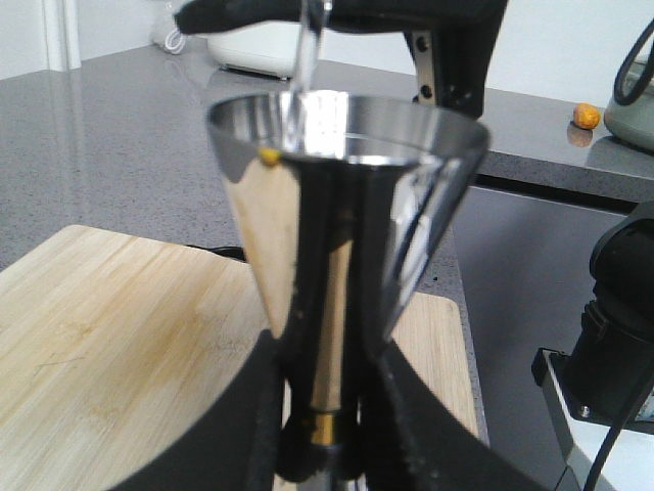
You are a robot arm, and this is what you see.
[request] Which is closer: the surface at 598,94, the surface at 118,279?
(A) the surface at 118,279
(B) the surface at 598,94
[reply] A
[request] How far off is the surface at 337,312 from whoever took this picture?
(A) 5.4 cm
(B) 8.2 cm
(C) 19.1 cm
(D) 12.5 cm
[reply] B
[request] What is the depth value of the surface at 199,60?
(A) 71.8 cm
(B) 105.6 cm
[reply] B
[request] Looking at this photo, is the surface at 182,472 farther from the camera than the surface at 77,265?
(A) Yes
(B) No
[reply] B
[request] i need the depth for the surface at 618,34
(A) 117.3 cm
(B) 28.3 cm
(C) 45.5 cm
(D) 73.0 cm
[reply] A
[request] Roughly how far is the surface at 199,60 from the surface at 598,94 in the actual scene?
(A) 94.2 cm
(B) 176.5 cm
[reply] A
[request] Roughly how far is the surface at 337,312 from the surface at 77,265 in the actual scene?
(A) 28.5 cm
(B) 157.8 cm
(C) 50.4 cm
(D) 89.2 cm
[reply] A
